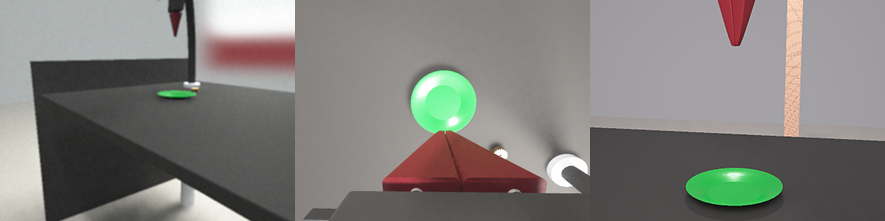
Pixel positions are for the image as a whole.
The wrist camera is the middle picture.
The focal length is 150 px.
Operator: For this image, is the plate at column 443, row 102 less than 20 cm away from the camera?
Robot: no
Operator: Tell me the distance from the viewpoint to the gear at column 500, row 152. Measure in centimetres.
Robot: 42 cm
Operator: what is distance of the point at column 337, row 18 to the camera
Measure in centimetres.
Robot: 34 cm
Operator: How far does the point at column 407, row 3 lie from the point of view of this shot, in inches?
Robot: 13 in
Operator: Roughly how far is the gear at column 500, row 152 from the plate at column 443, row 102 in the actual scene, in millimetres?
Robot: 203 mm
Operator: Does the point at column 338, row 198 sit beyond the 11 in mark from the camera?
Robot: yes
